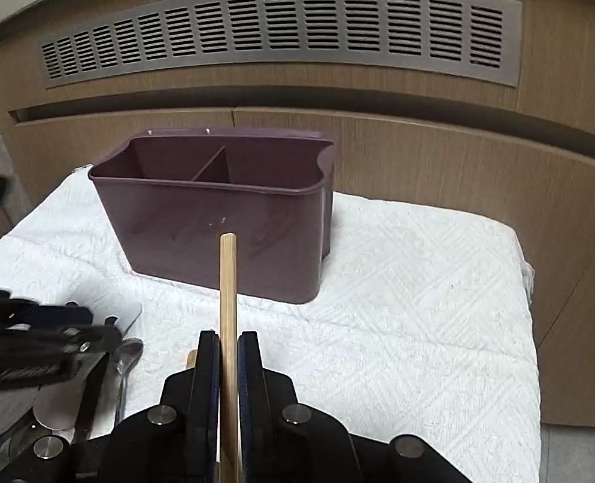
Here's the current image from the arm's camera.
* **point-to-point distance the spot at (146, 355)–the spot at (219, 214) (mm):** 119
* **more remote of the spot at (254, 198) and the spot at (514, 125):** spot at (514, 125)
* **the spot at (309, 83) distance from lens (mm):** 336
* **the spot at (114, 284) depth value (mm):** 304
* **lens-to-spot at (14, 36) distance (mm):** 367
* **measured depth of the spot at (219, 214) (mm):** 244
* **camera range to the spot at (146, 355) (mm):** 248
